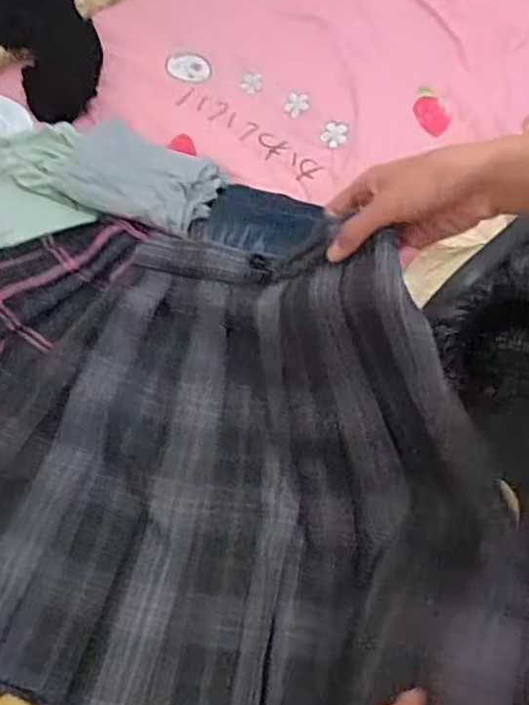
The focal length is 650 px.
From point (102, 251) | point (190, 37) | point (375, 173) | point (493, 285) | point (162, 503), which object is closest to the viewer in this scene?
point (375, 173)

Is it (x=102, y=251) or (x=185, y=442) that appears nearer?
(x=185, y=442)

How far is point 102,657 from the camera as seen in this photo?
0.487 m

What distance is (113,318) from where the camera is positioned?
597mm

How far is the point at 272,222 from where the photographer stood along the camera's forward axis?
3.256 ft

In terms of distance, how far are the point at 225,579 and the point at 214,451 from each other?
0.105 meters

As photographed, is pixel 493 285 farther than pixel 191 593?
Yes

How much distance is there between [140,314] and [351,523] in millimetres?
265

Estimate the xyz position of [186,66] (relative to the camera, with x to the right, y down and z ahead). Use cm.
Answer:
(-14.4, -51.4, 120.8)

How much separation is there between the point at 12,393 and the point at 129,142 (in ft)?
1.562

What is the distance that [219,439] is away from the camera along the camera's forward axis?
1.804ft

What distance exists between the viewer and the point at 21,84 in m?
1.173

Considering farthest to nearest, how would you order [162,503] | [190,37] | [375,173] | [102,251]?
[190,37] > [102,251] > [162,503] > [375,173]

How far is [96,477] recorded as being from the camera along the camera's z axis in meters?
0.547

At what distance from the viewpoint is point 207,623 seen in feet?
1.653

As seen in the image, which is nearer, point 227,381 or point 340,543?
point 340,543

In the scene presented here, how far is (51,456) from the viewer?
0.551m

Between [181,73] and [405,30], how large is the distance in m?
0.440

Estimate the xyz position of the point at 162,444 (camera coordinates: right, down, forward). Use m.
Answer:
(-0.088, 0.081, 0.555)

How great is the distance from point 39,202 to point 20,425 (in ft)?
1.885

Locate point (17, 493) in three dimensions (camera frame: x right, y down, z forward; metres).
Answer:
(-0.208, 0.119, 0.534)

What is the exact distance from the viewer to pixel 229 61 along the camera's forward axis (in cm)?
122.8

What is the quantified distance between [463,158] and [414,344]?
0.403ft
